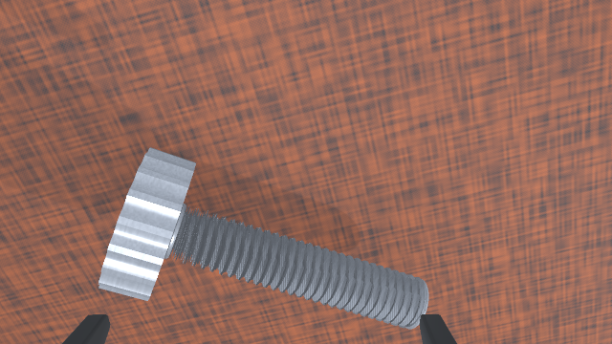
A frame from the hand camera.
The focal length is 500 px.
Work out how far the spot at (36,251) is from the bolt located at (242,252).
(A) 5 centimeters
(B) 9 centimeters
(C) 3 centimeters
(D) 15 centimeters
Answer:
(B) 9 centimeters
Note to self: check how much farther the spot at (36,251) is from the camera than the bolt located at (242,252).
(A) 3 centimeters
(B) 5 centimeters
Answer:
(A) 3 centimeters
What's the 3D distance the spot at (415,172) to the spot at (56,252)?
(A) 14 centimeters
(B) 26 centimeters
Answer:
(A) 14 centimeters
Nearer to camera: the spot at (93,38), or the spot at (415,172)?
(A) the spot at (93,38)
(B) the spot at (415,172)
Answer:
(A) the spot at (93,38)
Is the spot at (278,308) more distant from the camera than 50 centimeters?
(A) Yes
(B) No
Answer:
(B) No
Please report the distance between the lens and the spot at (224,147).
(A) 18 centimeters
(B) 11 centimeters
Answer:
(A) 18 centimeters
